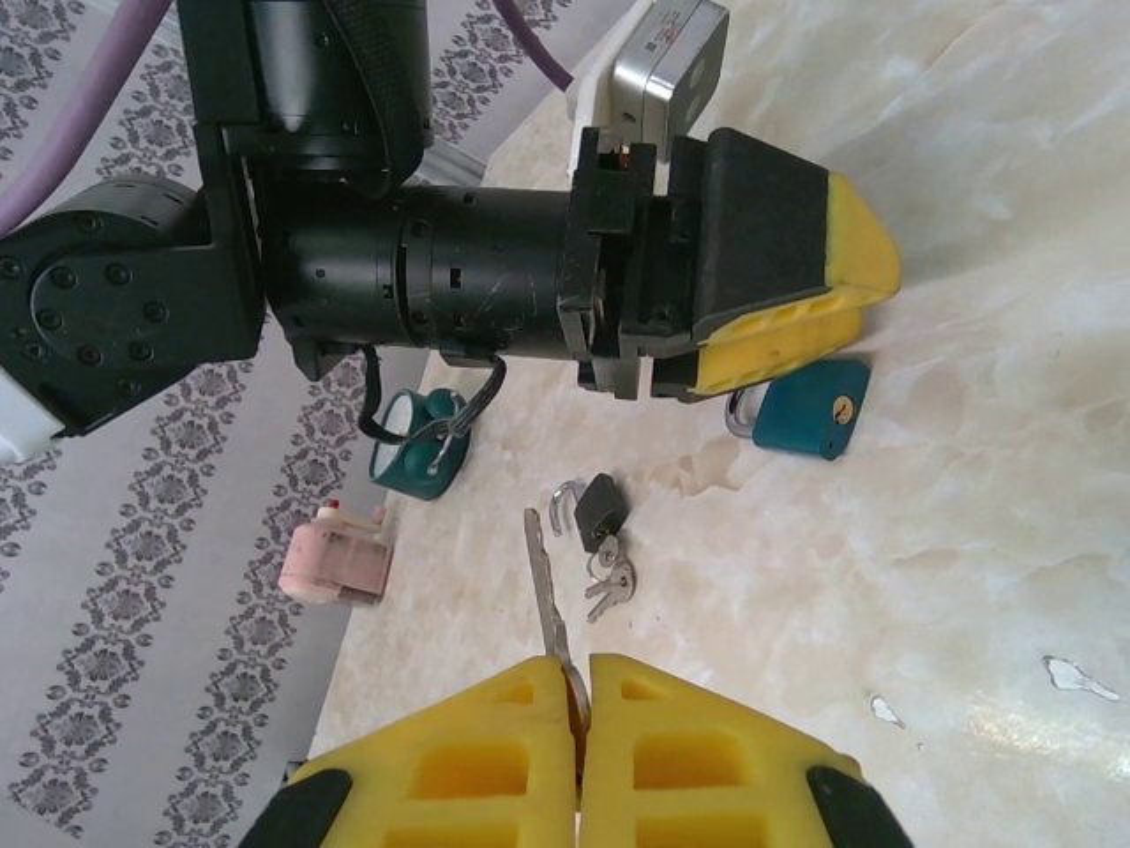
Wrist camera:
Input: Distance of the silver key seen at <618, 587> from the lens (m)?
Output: 0.334 metres.
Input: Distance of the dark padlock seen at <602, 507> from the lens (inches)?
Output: 13.8 inches.
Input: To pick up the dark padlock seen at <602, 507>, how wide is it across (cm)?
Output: 3.2 centimetres.
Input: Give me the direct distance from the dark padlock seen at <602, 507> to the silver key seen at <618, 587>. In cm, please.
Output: 4.1 centimetres.
